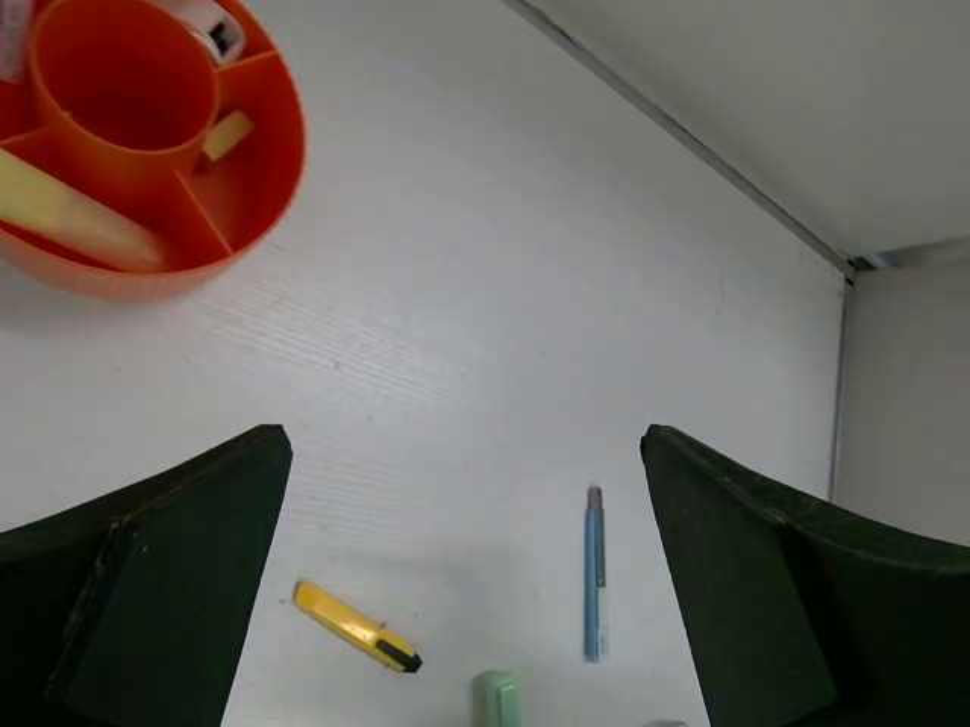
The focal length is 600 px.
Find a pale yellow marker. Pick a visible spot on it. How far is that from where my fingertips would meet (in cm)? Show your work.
Where the fingertips would meet: pixel (466, 436), depth ≈ 14.9 cm
Pale yellow marker: pixel (76, 215), depth ≈ 23.5 cm
Ahead = object depth - fingertip depth = 23.5 - 14.9 = 8.6 cm
Right of the fingertips ≈ -16.0 cm
Down from the fingertips ≈ -7.9 cm
Straight-line distance = sqrt(ahead^2 + right^2 + down^2) = sqrt(8.6^2 + (-16.0)^2 + (-7.9)^2) = 19.8 cm
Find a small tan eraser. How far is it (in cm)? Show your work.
Position in the image: (228, 134)
Edge pixels: (206, 154), (245, 115)
Apparent size = sqrt((245 - 206)^2 + (154 - 115)^2) = 55 px
True size ≈ 2.9 cm
Depth = focal length * true size / apparent size = 600 * 2.9 / 55 = 31.6 cm
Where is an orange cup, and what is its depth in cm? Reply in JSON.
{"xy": [285, 167], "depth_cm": 29.7}
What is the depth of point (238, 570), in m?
0.12
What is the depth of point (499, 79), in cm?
47.7
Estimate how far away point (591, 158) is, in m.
0.53
